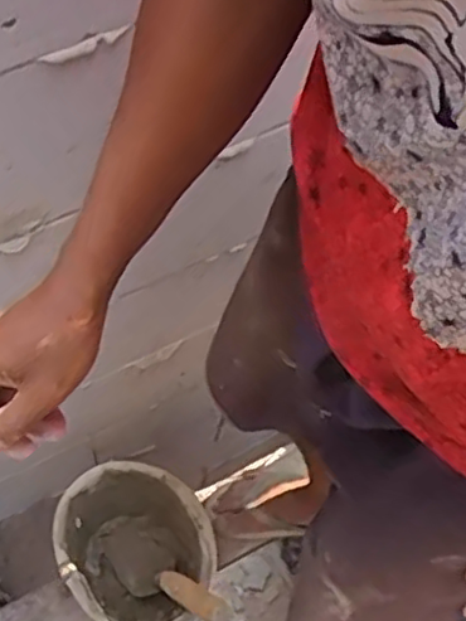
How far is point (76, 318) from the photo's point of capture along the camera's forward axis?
0.48 meters

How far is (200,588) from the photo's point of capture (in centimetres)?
105.4

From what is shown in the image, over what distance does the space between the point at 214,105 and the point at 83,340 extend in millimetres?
165

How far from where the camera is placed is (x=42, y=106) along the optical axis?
2.025 feet

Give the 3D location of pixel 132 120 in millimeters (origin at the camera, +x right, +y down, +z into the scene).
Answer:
(-60, -111, 454)

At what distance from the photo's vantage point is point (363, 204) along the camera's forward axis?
42.6cm

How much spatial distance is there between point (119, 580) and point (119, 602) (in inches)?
1.59

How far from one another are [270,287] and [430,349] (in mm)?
381

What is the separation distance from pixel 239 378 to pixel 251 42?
0.48 meters

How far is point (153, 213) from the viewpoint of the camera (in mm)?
475

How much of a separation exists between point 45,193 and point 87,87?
0.391 ft

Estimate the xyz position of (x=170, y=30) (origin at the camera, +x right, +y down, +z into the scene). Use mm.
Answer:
(-36, -154, 432)

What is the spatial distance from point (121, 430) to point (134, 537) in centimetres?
18.8

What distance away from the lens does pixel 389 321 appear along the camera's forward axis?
0.39 m

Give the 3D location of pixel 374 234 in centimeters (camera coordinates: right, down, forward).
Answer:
(7.1, -3.8, 41.1)

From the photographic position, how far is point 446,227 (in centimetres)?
33.9

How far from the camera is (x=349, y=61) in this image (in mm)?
370

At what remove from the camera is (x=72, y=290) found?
475 millimetres
